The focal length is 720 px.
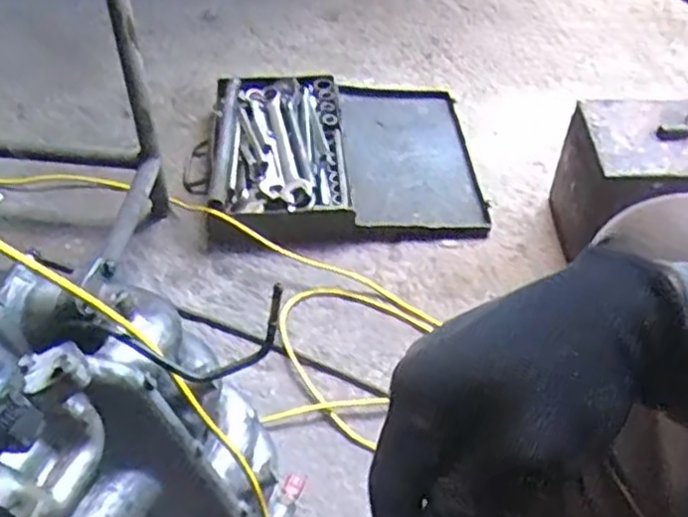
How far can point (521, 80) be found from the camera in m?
1.354

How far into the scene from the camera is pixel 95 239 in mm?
1019

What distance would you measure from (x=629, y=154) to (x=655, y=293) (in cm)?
67.6

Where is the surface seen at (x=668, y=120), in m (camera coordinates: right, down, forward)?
(0.417, -0.177, 0.926)

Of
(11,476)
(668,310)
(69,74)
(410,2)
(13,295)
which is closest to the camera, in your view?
(668,310)

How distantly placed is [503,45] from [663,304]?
4.118 ft

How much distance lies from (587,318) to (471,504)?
84 millimetres

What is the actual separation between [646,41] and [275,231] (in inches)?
35.90

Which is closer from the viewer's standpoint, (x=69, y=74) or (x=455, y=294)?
(x=455, y=294)

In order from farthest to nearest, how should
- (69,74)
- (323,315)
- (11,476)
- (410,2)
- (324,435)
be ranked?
(410,2)
(69,74)
(323,315)
(324,435)
(11,476)

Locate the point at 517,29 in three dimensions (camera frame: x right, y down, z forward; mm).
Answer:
(359, -474, 1489)

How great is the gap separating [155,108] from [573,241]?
0.702 m

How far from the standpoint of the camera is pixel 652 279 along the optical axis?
272 mm

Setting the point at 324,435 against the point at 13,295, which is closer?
the point at 13,295

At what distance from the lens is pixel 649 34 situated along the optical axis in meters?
1.448

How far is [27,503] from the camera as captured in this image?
0.373 metres

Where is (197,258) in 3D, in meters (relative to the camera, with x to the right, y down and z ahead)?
(-0.202, 0.001, 0.990)

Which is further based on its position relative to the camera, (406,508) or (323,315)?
(323,315)

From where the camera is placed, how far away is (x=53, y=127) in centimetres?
123.2

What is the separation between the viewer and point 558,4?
5.178ft

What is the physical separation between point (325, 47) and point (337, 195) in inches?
18.50

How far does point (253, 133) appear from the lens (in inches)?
43.37

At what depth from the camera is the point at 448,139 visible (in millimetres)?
1186
